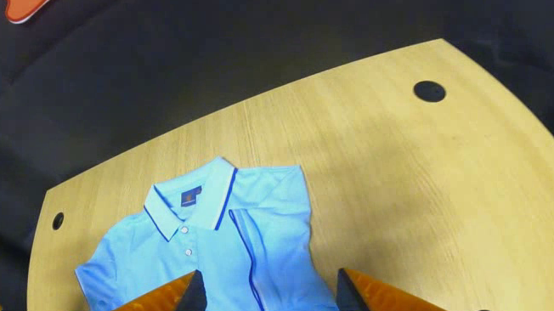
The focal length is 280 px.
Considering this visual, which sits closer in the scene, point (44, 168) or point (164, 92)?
point (164, 92)

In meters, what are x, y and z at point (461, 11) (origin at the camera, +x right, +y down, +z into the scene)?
(0.354, -0.308, 0.354)

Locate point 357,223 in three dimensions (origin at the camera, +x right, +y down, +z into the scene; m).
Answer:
(0.092, 0.087, 0.291)

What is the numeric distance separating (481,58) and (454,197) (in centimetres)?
41.4

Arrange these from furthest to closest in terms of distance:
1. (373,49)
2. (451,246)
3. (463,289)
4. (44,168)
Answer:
1. (44,168)
2. (373,49)
3. (451,246)
4. (463,289)

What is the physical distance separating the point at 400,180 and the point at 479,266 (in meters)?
0.154

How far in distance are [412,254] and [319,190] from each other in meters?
0.143

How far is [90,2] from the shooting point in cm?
23.6

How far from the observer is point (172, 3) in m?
0.285

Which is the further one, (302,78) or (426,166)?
(302,78)

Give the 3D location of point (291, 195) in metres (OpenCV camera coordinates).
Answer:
(0.018, 0.055, 0.331)

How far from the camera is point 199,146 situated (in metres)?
0.456

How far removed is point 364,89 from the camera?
415 mm

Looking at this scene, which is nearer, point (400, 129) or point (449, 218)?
point (449, 218)

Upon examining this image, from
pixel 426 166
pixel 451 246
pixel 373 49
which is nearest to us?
pixel 451 246

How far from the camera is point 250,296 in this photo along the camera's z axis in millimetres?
268

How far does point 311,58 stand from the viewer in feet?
1.421

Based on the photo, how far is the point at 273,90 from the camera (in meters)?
0.481

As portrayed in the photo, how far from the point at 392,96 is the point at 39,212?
0.961 metres

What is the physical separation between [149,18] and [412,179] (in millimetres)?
411

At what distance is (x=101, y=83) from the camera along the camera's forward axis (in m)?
0.362

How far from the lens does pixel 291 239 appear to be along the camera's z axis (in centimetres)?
29.0

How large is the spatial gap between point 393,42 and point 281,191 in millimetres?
367
